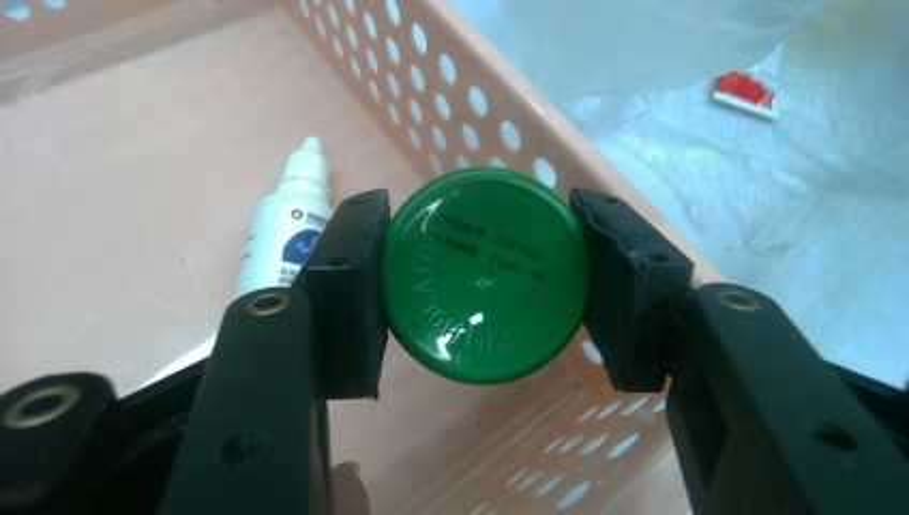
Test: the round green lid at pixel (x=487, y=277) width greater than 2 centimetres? yes
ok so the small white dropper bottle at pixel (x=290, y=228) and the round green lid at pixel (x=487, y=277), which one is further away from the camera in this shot Comparing the round green lid at pixel (x=487, y=277) and the small white dropper bottle at pixel (x=290, y=228), the more distant object is the small white dropper bottle.
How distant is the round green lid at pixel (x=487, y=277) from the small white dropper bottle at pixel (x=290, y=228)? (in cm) Straight-line distance, the small white dropper bottle at pixel (x=290, y=228) to the round green lid at pixel (x=487, y=277): 9.8 centimetres.
